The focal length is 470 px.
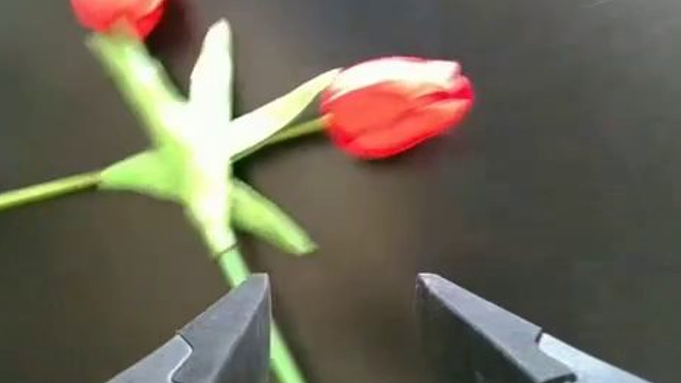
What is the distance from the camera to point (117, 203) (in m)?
0.208

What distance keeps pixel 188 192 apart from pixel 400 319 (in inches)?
3.85

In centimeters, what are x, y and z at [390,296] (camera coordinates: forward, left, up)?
(17.6, -1.8, -3.9)

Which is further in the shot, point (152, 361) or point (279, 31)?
point (279, 31)

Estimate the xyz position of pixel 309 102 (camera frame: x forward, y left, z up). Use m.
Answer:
(0.183, 0.012, 0.034)

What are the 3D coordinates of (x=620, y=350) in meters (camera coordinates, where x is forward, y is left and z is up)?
(0.158, -0.091, -0.052)

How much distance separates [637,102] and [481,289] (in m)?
0.084

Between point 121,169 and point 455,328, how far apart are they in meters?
0.172

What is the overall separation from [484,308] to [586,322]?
0.096 metres

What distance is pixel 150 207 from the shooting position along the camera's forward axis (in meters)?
0.204

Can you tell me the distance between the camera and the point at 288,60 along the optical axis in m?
0.203

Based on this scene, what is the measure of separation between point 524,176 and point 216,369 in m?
0.143

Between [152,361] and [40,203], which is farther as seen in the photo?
[40,203]

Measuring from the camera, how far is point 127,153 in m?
0.211

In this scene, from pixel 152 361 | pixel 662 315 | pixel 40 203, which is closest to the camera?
pixel 152 361

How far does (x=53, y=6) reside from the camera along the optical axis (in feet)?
0.777

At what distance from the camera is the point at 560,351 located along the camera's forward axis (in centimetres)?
7.0

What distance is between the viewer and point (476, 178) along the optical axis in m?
0.178

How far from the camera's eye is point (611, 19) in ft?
0.585

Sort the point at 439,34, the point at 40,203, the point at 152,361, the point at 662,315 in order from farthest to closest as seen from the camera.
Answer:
1. the point at 40,203
2. the point at 439,34
3. the point at 662,315
4. the point at 152,361

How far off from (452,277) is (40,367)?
0.185m

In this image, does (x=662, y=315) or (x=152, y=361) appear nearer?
(x=152, y=361)

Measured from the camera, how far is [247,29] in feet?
0.688
